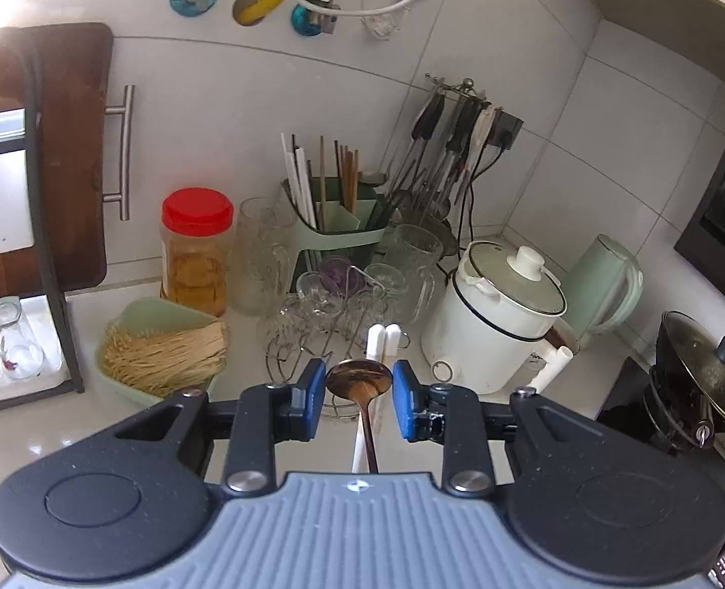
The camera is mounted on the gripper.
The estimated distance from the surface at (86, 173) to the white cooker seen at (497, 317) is 0.520 m.
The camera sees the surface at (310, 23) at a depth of 0.385 m.
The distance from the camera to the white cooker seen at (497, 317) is 0.472 m.
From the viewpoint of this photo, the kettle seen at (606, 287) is 0.682 m away.
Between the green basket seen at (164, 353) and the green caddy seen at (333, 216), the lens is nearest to the green basket.
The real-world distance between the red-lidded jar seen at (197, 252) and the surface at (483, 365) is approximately 0.409 m.
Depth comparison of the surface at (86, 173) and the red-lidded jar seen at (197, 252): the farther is the red-lidded jar seen at (197, 252).
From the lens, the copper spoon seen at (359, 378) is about 0.160 m away.
